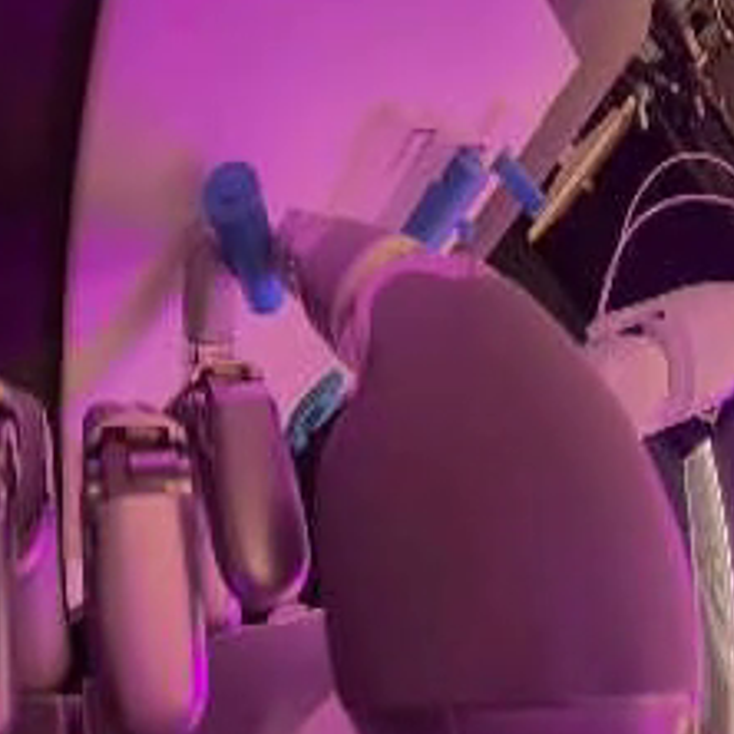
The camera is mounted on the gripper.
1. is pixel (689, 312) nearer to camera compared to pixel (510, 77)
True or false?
false
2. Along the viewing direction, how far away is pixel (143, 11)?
roughly 6.2cm
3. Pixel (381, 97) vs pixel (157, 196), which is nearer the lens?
pixel (157, 196)
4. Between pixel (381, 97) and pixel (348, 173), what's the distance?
roughly 2.8cm
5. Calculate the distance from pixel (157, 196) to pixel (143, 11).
roughly 4.0cm
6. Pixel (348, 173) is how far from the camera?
roughly 16.3cm
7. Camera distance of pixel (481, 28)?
roughly 16.3cm
